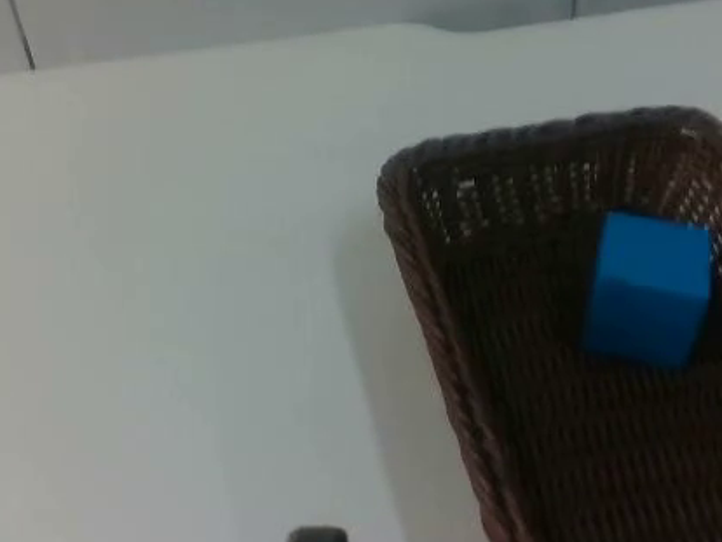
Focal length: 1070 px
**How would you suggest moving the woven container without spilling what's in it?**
Hold it firmly by opposite sides of its rim and keep it level as you lift.

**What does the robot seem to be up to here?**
It seems to be putting a block into a basket or taking it out.

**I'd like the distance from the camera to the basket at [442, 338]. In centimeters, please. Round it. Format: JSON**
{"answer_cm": 46}

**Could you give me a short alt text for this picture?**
A blue block sits inside a dark brown woven basket on a white surface.

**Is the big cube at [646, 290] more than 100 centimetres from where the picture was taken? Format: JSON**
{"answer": false}

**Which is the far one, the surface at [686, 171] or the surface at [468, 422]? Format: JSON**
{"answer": "surface at [686, 171]"}

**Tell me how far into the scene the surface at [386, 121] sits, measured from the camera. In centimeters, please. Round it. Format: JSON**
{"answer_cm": 71}

